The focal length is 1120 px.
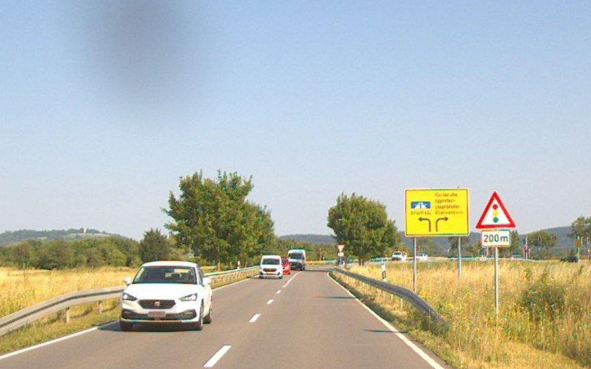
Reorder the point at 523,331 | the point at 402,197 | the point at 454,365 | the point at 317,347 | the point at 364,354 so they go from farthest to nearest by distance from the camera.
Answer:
the point at 402,197 > the point at 523,331 > the point at 317,347 > the point at 364,354 > the point at 454,365

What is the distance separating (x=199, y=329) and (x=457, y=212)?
20353mm

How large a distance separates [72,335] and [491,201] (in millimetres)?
8875

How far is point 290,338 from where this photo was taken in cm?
2187

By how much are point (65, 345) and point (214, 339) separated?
2.96m

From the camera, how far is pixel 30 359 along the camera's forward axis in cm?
1757

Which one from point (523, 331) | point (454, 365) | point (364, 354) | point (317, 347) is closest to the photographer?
point (454, 365)

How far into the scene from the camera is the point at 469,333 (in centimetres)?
1856

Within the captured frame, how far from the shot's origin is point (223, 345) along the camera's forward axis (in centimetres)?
1973

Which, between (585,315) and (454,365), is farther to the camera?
(585,315)

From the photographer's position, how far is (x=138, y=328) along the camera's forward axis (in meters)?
25.5

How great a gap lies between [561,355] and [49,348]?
8693mm

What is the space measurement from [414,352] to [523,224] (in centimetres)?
487

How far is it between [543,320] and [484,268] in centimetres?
1275

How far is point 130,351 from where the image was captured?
18.8 m

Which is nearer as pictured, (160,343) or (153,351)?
(153,351)

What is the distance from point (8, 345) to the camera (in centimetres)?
1929

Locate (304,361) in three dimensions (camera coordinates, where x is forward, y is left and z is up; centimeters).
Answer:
(1705, -14, -258)

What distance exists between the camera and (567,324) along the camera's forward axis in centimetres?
2176

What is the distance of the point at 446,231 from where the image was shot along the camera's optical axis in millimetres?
43536

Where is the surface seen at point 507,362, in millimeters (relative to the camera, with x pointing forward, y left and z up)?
(16368, -3127, -2501)

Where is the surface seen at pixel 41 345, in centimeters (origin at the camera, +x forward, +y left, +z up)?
(2016, 454, -275)
